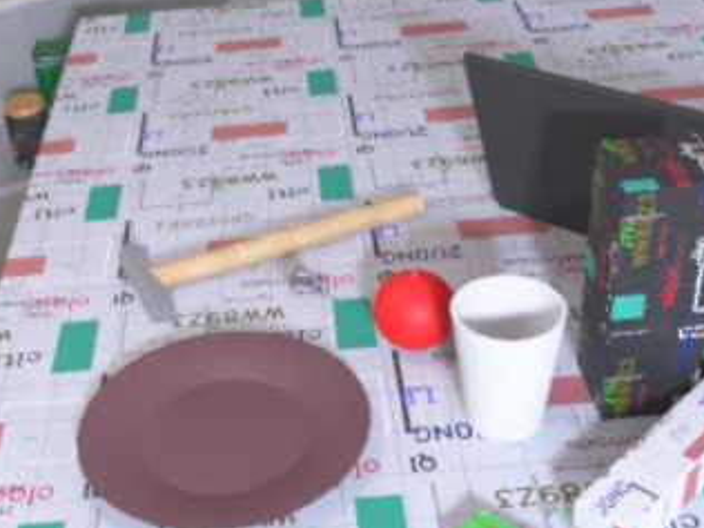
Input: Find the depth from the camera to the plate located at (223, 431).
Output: 929 mm
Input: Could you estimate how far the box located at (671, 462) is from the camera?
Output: 829 mm
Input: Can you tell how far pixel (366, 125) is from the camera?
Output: 1371 mm
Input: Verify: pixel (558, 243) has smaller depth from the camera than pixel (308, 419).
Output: No
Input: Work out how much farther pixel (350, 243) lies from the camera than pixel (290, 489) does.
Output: 298 mm
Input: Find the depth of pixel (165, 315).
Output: 1058 mm
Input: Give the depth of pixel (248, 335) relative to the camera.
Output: 1012 mm
